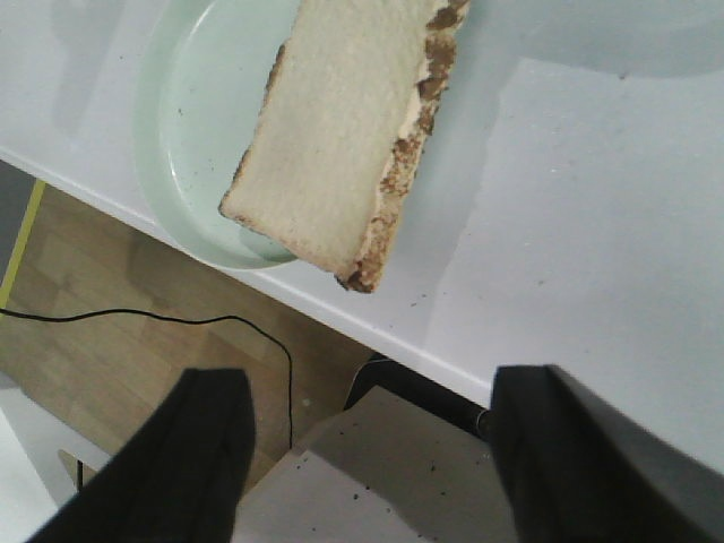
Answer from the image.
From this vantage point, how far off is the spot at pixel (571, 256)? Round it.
roughly 9 inches
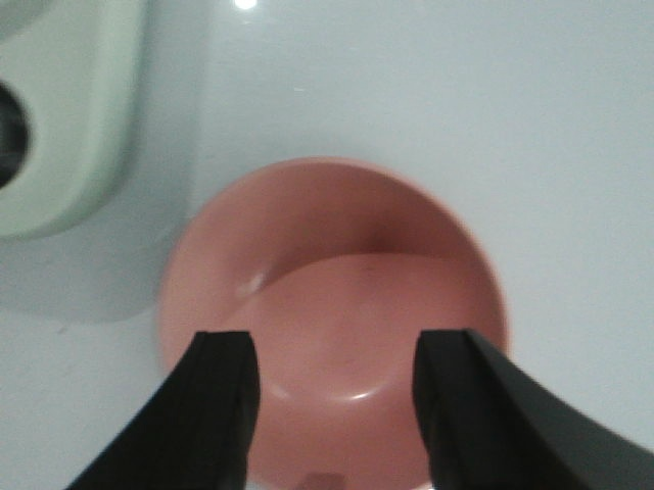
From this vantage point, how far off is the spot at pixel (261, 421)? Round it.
roughly 8 inches
